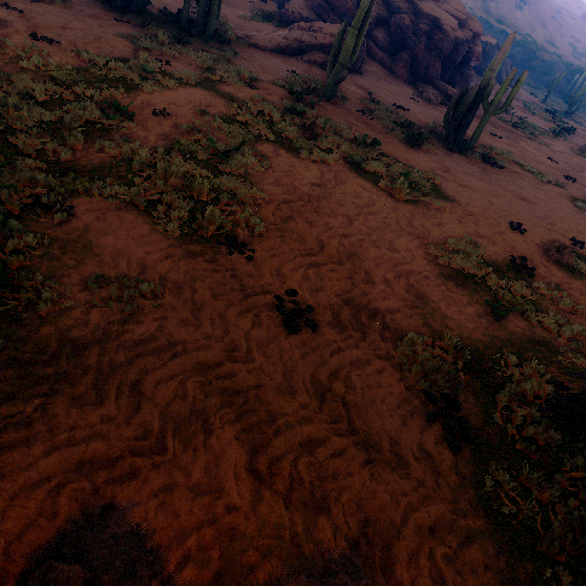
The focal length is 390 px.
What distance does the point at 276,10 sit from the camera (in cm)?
2387

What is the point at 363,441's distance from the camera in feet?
13.6

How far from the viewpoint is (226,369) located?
432 centimetres

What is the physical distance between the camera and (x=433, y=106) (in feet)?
65.0

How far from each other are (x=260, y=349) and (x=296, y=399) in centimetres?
77

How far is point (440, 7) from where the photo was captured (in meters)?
24.6

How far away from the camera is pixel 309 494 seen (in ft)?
11.6

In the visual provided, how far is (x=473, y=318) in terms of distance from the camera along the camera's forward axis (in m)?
6.60

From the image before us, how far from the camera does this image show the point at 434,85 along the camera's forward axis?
22823 millimetres

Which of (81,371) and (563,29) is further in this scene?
(563,29)

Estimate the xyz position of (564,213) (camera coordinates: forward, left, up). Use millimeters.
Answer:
(12965, -9146, 2682)

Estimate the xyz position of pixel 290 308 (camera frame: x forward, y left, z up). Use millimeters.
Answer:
(5358, 34, -218)

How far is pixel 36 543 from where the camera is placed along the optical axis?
2666 millimetres

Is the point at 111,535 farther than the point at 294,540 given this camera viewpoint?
No

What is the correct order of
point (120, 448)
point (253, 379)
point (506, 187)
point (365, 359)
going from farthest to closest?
point (506, 187)
point (365, 359)
point (253, 379)
point (120, 448)

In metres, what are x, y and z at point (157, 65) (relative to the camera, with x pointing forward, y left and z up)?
(10.87, 3.83, 6.42)

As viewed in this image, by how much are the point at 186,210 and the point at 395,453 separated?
4653mm

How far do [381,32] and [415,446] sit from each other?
25.8m

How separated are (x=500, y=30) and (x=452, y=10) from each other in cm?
4515

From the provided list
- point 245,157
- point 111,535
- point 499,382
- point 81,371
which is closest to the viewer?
point 111,535

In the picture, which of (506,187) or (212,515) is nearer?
(212,515)

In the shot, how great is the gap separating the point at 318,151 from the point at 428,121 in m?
9.61

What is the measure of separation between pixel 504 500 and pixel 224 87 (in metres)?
11.9
